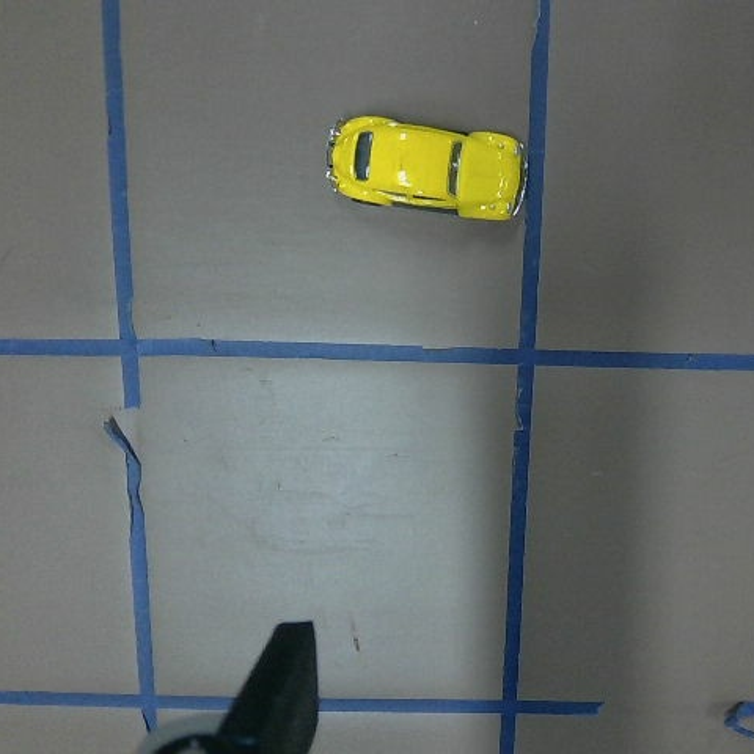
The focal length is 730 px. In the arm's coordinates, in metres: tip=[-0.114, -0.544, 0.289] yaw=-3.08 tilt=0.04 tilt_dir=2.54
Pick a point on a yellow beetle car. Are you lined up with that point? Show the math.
Yellow beetle car: pixel (384, 161)
Going straight down, the gripper lands at: (484, 406)
Gap right in the image ≈ -0.053 m
Gap up in the image ≈ 0.144 m
Image right, in the arm's axes = (cos(yaw), sin(yaw)) = (cos(-3.08), sin(-3.08)) = (-0.998, -0.062)
Image up, in the arm's axes = (-sin(yaw), cos(yaw)) = (0.062, -0.998)
Move = gap right × image right + gap up × image up = -0.053 × (-0.998, -0.062) + 0.144 × (0.062, -0.998) = (0.062, -0.140) m
Goal = tip + move = (-0.114, -0.544) + (0.062, -0.140) = (-0.052, -0.684) m
Length of the move = √(0.062² + (-0.140)²) = 0.153 m
Lined up (within 0.02 m)? 0.153 ≥ 0.02, so no
